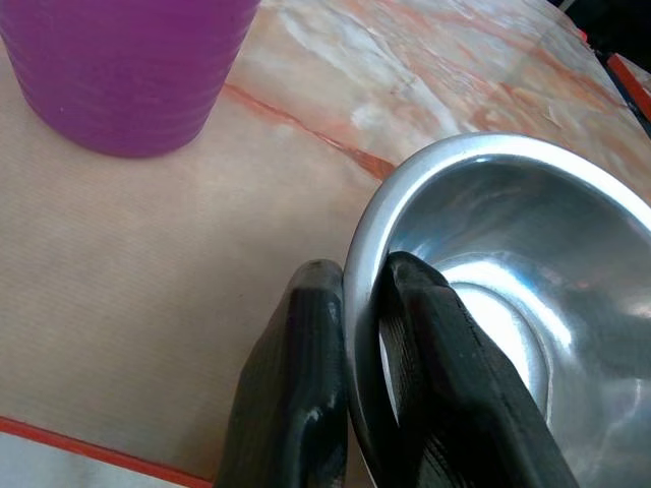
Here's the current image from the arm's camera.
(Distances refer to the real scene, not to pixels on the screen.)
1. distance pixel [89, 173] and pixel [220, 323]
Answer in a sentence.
It's about 58 millimeters.
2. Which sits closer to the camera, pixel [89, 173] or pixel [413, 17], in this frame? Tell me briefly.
Closer: pixel [89, 173]
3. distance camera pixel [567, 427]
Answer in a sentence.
It's 141 millimeters away.
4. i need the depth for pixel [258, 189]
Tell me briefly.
About 141 millimeters from the camera.
